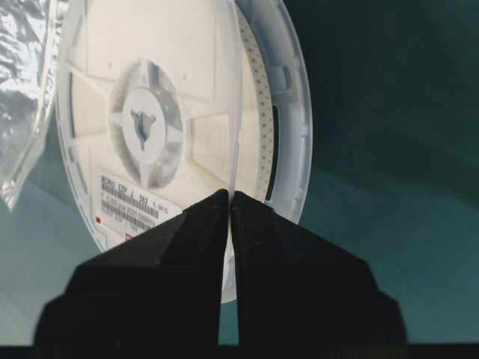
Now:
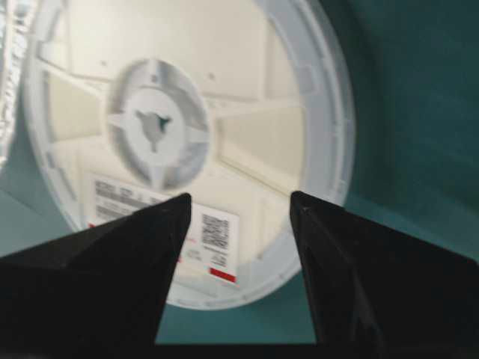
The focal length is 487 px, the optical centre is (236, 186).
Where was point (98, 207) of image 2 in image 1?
[102, 202]
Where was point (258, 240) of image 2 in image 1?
hidden
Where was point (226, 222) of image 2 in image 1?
hidden
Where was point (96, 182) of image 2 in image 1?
[102, 178]
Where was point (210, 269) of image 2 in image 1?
hidden
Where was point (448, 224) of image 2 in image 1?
[423, 218]
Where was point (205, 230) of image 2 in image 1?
hidden
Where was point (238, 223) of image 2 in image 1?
hidden
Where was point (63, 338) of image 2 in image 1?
on the gripper
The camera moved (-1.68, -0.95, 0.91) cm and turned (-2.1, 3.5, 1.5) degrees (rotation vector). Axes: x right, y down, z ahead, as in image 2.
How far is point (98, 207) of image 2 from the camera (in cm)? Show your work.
Same point in image 1: (102, 202)
Lens distortion: small
With the camera's turn undone = (102, 202) rotated by (2.1, -3.5, -1.5) degrees = (70, 188)
Disparity in x = 70 - 98 = -28 px
Pixels from centre = 70 - 236 = -166 px
Depth = (focal length · move right - pixels from centre · move ahead) / disparity = (487 · (-1.68) - (-166) · 0.91) / (-28) = (-818.16 - (-151.06)) / (-28) = -667.1 / (-28) = 23.8 cm
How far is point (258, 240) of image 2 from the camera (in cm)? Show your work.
Same point in image 1: hidden, so can't triangulate
Depth ≈ 20.1 cm
